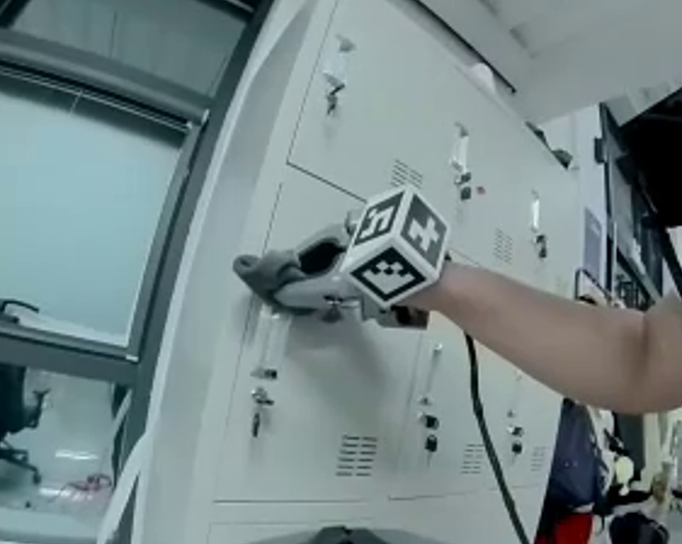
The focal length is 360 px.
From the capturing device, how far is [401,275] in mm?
334

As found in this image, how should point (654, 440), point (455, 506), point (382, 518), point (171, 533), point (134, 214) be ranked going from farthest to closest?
1. point (654, 440)
2. point (134, 214)
3. point (455, 506)
4. point (382, 518)
5. point (171, 533)

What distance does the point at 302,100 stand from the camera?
0.536 metres

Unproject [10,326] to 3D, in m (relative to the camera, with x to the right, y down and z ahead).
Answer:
(-0.904, 0.105, 0.804)

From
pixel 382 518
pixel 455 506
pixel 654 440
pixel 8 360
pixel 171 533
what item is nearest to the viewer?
pixel 171 533

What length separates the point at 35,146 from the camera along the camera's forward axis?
93.6 cm

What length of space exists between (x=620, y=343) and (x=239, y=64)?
1.486 meters

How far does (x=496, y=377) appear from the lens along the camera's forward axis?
2.297 ft

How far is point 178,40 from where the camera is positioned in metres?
1.253

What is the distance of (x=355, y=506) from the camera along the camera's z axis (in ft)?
1.559

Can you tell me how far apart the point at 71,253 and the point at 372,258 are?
3.364 ft

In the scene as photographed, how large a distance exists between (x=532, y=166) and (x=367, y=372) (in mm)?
732

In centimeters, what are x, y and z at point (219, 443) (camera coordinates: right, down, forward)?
(-14.7, 20.0, 39.2)

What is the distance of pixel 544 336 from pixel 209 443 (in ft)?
1.284

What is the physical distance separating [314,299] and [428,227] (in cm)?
14.9

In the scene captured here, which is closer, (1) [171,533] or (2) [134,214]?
(1) [171,533]

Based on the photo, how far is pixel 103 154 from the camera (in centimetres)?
104.0

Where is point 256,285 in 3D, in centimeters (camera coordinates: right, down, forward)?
(-9.6, 1.4, 41.1)

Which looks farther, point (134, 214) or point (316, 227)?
point (134, 214)

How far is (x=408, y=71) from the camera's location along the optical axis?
2.223 feet

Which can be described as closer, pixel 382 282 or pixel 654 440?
pixel 382 282

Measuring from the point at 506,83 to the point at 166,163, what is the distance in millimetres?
1719

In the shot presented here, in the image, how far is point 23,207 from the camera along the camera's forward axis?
89.8 cm
